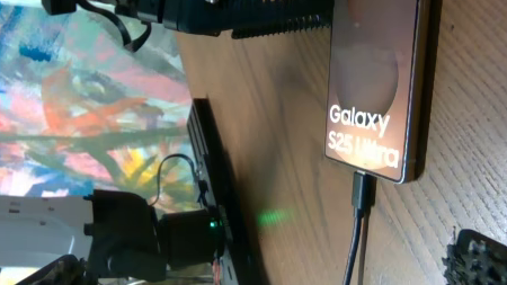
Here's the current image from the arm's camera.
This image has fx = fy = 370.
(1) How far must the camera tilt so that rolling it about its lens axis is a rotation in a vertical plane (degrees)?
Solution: 24°
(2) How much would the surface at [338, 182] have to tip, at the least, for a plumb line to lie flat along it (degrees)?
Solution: 90°
